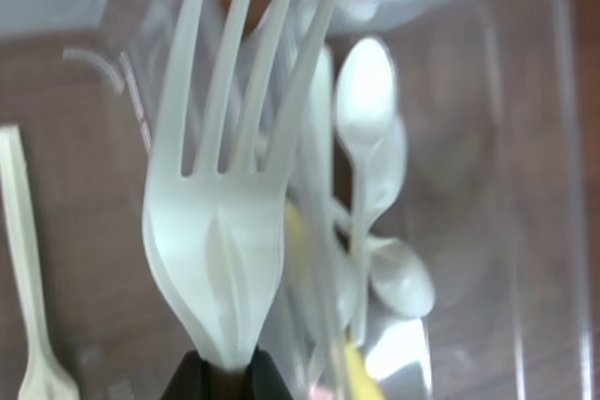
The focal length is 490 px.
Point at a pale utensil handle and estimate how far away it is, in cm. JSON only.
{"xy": [12, 166], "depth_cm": 21.6}
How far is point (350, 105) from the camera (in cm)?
26.4
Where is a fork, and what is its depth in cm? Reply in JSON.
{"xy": [48, 396], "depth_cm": 23.0}
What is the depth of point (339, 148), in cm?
27.2
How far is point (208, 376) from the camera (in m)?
0.082
